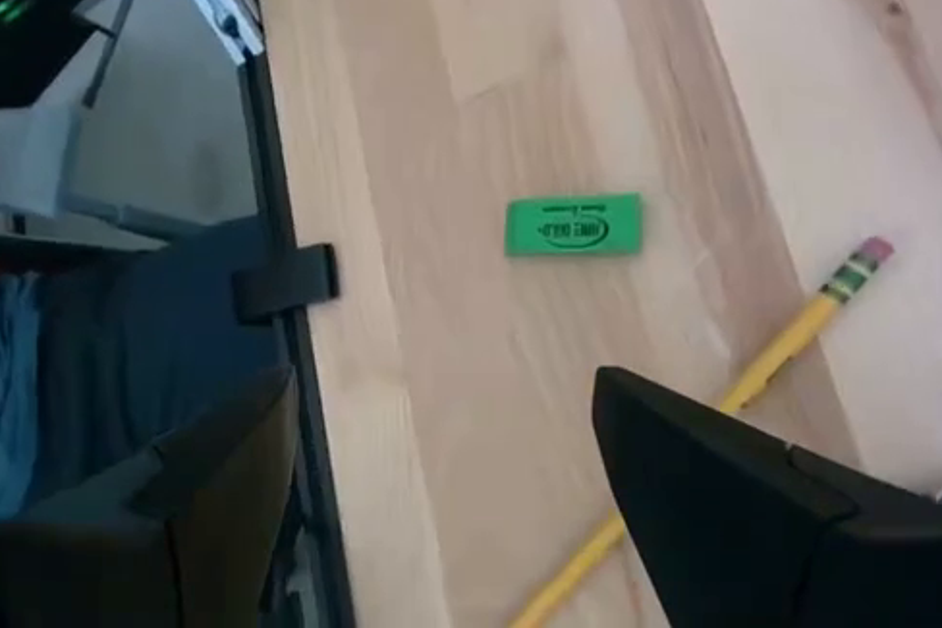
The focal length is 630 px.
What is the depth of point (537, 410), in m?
0.223
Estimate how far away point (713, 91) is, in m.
0.202
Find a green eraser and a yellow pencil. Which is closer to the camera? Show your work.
Green eraser: pixel (574, 225), depth ≈ 21.6 cm
Yellow pencil: pixel (769, 362), depth ≈ 18.3 cm
Comparison: 18.3 < 21.6
Closer to the camera: yellow pencil
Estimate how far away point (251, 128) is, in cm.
30.7
